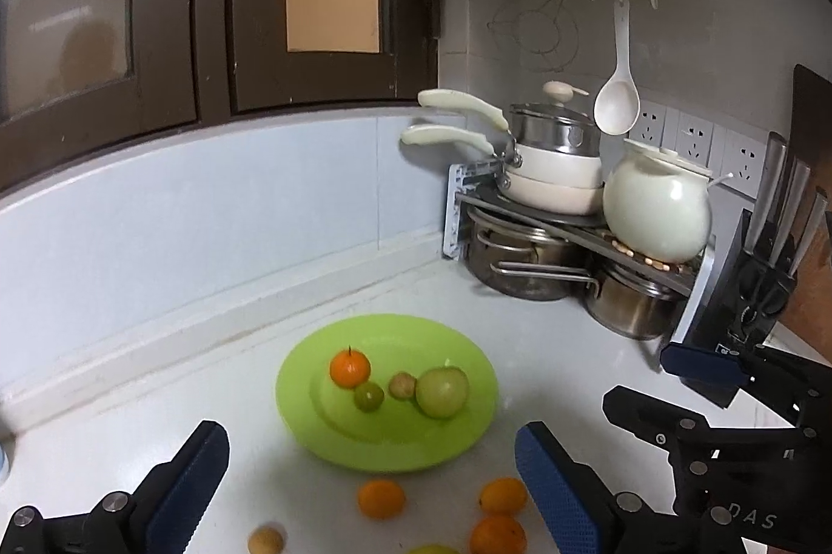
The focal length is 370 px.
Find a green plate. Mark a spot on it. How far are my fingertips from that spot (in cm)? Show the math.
Where the fingertips would meet: at (372, 417), depth ≈ 13.1 cm
Green plate: at (316, 431), depth ≈ 31.7 cm
Forward = object depth - fingertip depth = 31.7 - 13.1 = 18.6 cm
Right of the fingertips ≈ -5.0 cm
Down from the fingertips ≈ 6.4 cm
Distance = √(forward² + right² + down²) = √(18.6² + (-5.0)² + 6.4²) = 20.3 cm
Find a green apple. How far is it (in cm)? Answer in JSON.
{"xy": [441, 392], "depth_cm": 32.0}
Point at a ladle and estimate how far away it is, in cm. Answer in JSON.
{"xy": [617, 104], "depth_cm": 36.3}
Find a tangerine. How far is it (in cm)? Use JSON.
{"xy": [350, 368], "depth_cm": 35.8}
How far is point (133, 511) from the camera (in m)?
0.062
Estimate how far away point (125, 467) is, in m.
0.284
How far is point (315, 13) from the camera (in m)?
0.381
